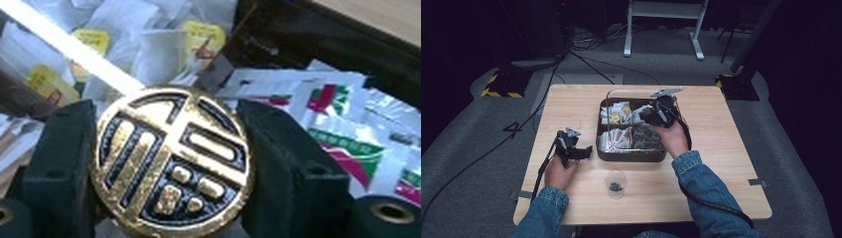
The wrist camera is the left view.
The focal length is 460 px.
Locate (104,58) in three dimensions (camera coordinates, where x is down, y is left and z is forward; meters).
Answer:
(-0.033, 0.057, 0.240)

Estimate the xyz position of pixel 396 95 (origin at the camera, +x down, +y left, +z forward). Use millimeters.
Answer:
(-13, -99, 270)

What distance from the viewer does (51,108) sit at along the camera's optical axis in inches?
9.02

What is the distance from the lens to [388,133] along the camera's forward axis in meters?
0.23

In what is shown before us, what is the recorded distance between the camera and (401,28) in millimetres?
342

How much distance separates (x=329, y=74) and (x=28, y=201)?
21.9cm

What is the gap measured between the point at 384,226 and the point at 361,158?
0.540 feet

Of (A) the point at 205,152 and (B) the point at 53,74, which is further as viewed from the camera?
(B) the point at 53,74

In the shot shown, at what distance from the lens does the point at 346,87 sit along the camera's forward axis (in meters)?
0.26

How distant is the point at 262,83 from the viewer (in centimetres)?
27.1

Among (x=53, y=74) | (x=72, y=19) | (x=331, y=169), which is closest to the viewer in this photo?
(x=331, y=169)

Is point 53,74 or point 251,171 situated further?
point 53,74

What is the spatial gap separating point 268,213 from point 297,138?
1.5 centimetres

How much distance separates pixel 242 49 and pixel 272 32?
2.3 centimetres

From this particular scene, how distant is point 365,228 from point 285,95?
0.586 ft

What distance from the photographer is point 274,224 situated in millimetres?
83

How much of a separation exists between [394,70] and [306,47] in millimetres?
47

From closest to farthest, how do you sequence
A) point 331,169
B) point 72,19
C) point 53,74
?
point 331,169 → point 53,74 → point 72,19

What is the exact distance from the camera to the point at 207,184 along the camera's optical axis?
0.09 metres

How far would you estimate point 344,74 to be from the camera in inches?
10.27

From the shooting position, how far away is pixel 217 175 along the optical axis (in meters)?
0.09

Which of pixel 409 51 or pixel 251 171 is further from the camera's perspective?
pixel 409 51

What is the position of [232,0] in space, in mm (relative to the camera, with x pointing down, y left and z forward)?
(-70, -12, 276)
